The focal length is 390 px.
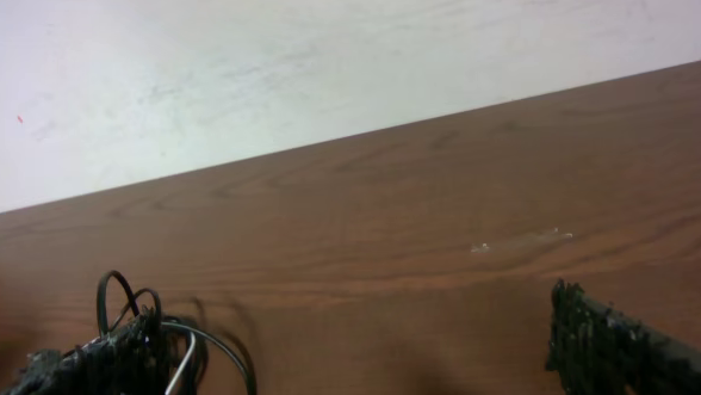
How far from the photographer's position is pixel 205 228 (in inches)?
19.85

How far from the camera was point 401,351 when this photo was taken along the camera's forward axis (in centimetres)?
27.8

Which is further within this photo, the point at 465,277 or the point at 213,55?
the point at 213,55

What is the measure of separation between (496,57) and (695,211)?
31.8 cm

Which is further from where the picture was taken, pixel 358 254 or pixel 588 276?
pixel 358 254

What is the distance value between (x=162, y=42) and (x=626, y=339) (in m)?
0.659

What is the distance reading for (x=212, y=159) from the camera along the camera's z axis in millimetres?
677

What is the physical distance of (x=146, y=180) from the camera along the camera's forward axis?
0.710 metres

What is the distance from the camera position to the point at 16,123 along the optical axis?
682mm

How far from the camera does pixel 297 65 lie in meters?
0.574

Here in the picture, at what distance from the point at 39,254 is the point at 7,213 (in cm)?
32.0

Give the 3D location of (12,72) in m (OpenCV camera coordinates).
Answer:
(-0.561, -0.208, 0.629)

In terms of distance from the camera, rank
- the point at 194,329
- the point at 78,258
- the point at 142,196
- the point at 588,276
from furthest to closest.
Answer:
the point at 142,196, the point at 78,258, the point at 194,329, the point at 588,276

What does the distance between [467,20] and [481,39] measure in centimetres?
3.2

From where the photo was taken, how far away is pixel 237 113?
2.057 feet

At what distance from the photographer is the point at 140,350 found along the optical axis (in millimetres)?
86

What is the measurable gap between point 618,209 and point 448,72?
0.307 metres

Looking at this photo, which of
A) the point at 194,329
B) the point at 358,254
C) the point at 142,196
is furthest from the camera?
the point at 142,196

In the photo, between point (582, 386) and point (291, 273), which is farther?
point (291, 273)

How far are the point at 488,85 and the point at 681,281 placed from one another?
14.62 inches

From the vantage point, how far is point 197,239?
486 mm

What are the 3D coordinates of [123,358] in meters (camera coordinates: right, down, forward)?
(-0.047, 0.034, 0.079)

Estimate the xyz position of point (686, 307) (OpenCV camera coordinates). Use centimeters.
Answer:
(21.6, 7.0, 24.9)
